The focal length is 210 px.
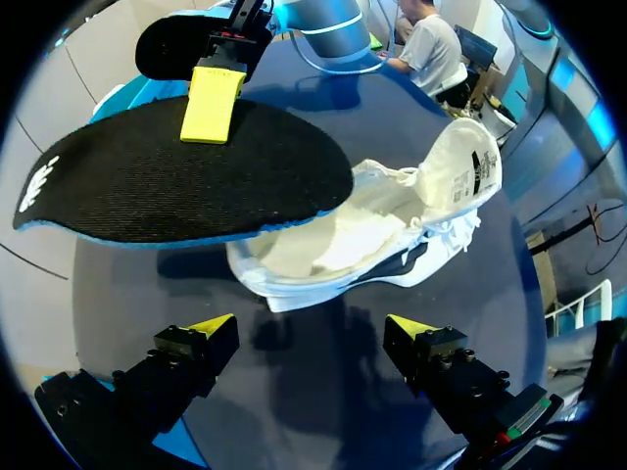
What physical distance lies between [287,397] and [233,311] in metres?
0.117

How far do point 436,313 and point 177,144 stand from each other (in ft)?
0.935

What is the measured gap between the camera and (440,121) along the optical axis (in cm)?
33.8

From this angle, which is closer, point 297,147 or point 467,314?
point 297,147

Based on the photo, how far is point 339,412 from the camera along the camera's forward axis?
0.566ft

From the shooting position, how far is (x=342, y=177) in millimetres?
99

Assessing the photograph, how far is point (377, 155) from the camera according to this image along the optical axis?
11.61 inches

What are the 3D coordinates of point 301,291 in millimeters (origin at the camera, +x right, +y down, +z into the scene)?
(-8, 37, 147)

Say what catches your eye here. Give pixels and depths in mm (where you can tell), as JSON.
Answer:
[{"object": "shoe", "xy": [393, 229]}, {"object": "insole", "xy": [185, 182], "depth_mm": 63}]

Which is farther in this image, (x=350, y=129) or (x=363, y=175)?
(x=350, y=129)

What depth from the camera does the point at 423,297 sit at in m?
0.218

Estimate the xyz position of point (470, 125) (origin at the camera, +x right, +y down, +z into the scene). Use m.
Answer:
(0.106, -0.076, 0.091)

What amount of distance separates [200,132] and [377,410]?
0.957ft

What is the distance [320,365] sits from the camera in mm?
195

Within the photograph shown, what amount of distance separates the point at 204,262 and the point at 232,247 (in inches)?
5.09

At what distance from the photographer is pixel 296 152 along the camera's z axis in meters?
0.093

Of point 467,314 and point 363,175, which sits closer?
point 363,175

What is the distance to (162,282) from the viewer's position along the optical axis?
22.9cm
